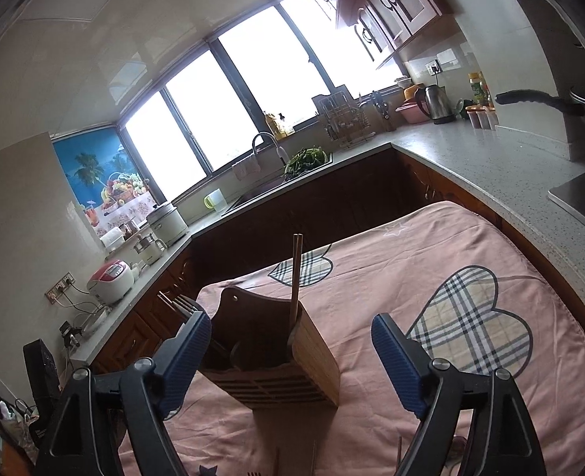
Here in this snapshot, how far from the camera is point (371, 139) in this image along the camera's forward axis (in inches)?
57.28

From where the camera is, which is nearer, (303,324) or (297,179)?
(303,324)

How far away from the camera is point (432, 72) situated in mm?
1128

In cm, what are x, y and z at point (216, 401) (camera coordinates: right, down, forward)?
(-13.3, 28.4, 34.0)

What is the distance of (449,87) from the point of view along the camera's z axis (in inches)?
40.06

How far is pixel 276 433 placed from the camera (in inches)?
9.81

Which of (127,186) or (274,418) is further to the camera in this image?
(127,186)

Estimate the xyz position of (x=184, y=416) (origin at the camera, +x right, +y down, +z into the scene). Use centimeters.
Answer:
(-20.2, 32.8, 32.7)

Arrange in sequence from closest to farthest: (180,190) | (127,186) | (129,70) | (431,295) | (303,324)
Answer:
1. (303,324)
2. (431,295)
3. (129,70)
4. (127,186)
5. (180,190)

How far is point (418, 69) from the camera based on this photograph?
1306 mm

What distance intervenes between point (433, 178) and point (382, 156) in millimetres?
516

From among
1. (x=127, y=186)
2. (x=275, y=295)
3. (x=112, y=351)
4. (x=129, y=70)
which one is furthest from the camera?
(x=127, y=186)

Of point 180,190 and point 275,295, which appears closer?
point 275,295

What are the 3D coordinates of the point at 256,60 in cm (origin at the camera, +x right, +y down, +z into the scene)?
(-30.0, -154.5, 168.4)

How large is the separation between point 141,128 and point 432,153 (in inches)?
104.90

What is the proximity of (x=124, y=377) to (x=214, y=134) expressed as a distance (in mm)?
2336

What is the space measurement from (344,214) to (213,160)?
56.54 inches

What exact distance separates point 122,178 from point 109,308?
147.3 centimetres

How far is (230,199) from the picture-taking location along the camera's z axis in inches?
81.35

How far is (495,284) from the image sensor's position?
26.2 cm

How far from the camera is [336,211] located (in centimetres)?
141.0

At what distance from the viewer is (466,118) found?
91.7 centimetres

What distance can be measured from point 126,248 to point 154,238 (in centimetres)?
29.5
